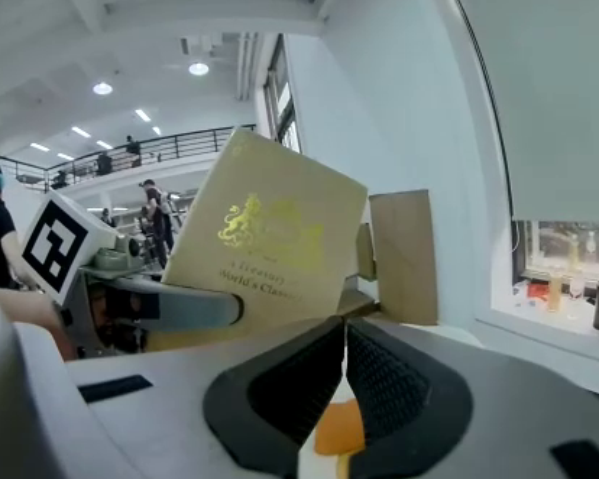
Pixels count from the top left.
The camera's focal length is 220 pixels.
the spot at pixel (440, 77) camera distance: 74.0 centimeters
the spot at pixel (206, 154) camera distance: 621.8 centimeters
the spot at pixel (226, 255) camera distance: 21.0 centimeters
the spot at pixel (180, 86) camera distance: 527.6 centimeters
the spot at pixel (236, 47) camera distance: 450.3 centimeters
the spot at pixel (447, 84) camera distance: 70.0 centimeters
